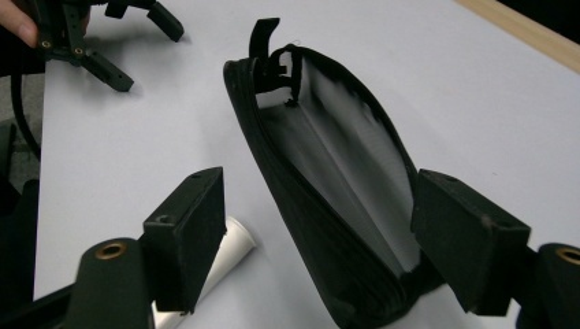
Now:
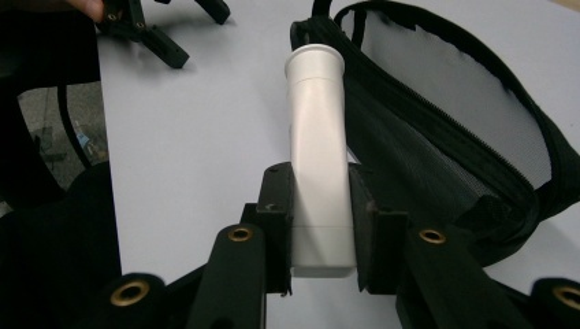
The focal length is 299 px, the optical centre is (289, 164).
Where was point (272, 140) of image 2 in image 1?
hidden
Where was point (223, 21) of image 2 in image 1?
[178, 38]
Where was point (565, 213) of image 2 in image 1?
hidden
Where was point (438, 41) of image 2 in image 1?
[358, 98]
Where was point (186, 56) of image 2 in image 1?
[131, 82]
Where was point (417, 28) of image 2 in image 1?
[341, 84]
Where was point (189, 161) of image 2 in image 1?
[118, 198]
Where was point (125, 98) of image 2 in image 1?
[66, 123]
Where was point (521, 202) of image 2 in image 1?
[382, 293]
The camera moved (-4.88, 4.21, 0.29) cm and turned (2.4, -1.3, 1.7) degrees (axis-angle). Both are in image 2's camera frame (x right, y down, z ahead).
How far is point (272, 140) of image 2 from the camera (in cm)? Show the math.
Match in image 1: hidden, so can't triangulate
Depth ≈ 23.3 cm
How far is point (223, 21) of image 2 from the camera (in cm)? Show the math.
Match in image 1: (178, 38)
Lens distortion: small
Without the rotation = (178, 38) rotated by (-2.4, 1.3, -1.7) degrees = (184, 57)
Disparity in x = 184 - 223 = -39 px
Pixels from centre = 184 - 289 = -105 px
Depth = (focal length × move right - pixels from centre × move ahead) / disparity = (299 × (-4.88) - (-105) × 0.29) / (-39) = (-1459.12 - (-30.45)) / (-39) = -1428.67 / (-39) = 36.6 cm
